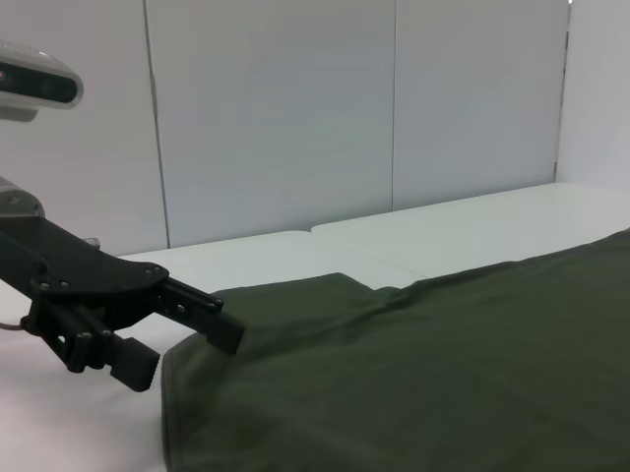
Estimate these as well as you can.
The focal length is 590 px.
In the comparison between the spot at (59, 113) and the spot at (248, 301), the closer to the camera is the spot at (248, 301).
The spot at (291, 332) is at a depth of 0.511 meters.
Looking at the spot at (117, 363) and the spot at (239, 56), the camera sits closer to the spot at (117, 363).
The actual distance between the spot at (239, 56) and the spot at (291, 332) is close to 0.458 meters.
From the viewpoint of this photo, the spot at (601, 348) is 0.483 meters away.
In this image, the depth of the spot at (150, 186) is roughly 0.792 meters.
